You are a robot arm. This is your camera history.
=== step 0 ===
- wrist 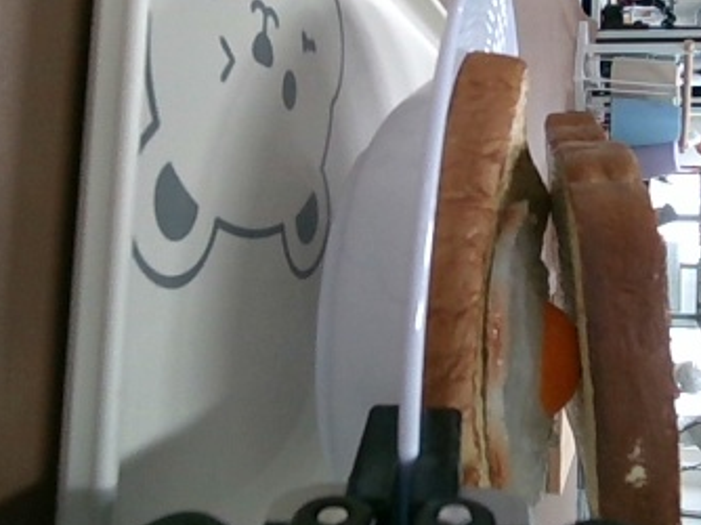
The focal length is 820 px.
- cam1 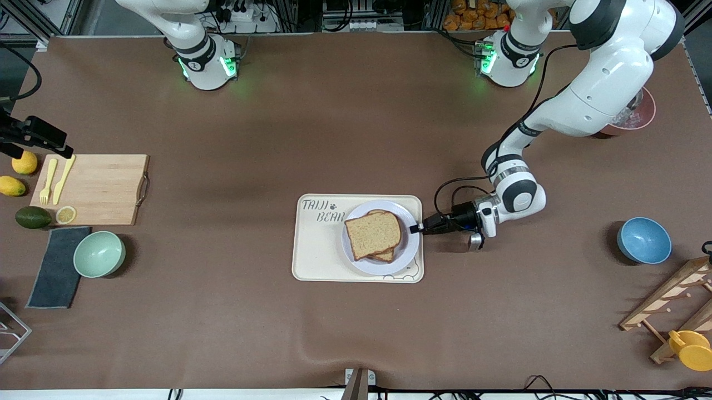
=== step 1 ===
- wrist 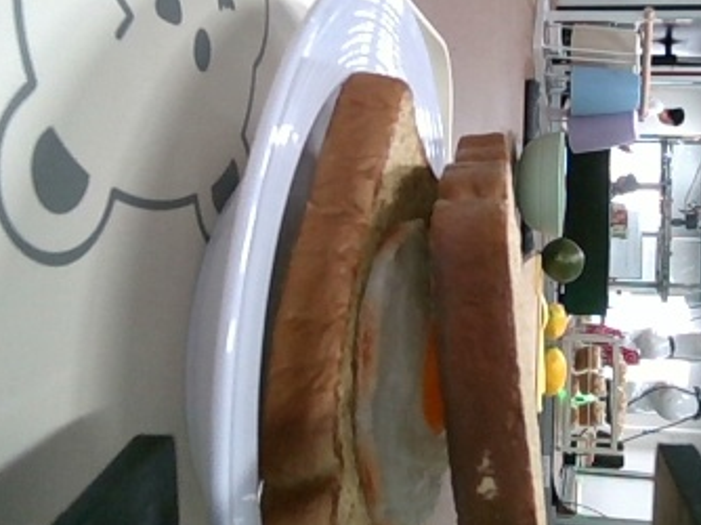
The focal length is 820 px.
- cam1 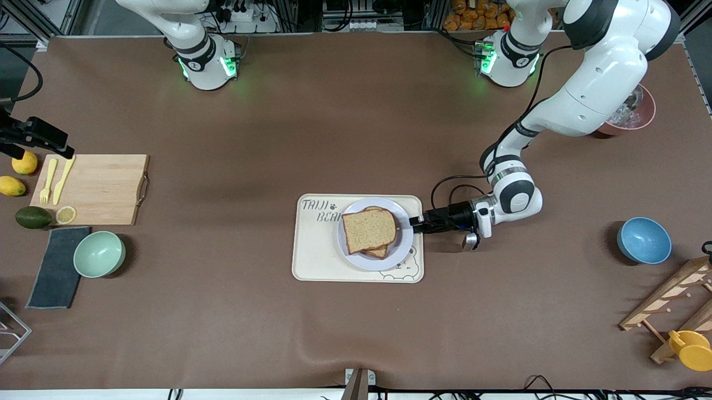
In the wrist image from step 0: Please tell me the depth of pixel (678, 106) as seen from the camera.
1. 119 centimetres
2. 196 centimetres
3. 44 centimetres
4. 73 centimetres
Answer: 1.
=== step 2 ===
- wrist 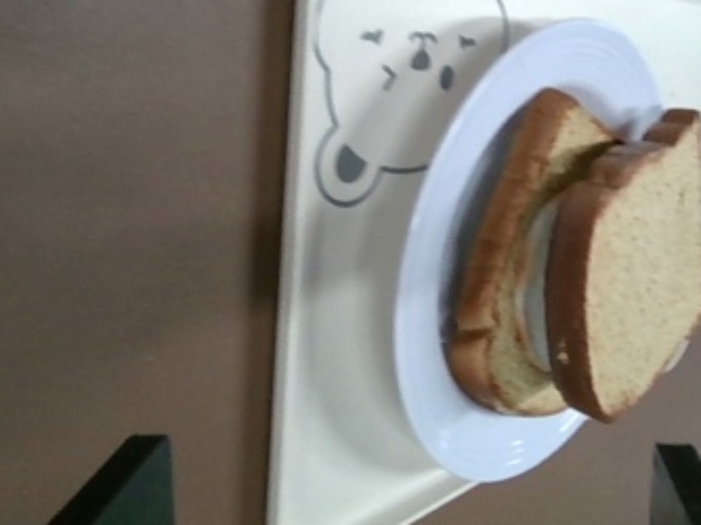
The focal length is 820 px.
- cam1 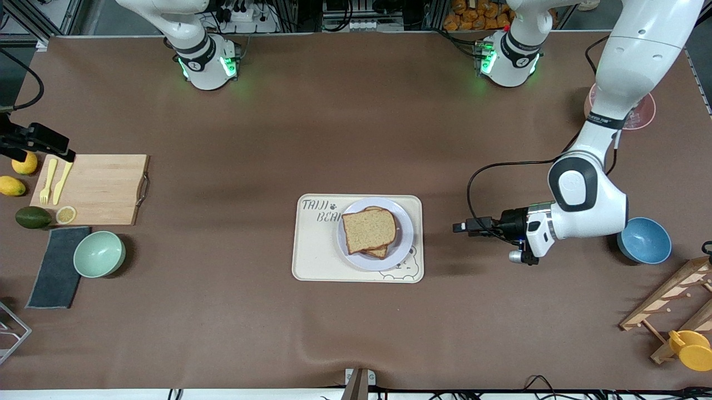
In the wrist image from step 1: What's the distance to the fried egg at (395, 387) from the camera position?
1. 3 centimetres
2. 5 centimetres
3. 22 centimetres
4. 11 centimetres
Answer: 3.
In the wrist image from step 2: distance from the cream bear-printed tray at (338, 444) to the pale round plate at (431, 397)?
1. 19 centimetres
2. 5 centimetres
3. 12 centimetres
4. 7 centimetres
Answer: 2.
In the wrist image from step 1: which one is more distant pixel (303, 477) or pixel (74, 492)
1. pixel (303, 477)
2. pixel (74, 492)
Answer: 1.
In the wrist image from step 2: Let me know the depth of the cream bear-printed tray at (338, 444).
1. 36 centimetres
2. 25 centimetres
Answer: 1.
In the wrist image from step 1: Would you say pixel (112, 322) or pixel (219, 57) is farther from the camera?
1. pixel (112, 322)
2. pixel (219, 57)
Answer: 2.
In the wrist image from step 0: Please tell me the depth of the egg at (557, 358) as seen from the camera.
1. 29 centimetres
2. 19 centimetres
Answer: 2.
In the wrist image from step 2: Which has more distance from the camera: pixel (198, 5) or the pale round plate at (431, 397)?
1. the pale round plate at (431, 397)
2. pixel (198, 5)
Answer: 1.
